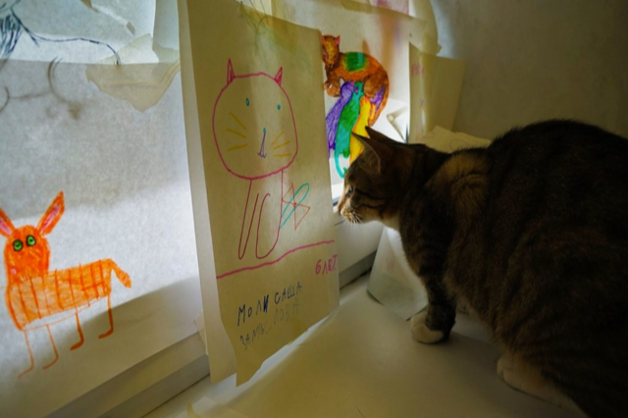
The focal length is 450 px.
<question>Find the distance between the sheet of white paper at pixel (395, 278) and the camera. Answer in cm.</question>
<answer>45</answer>
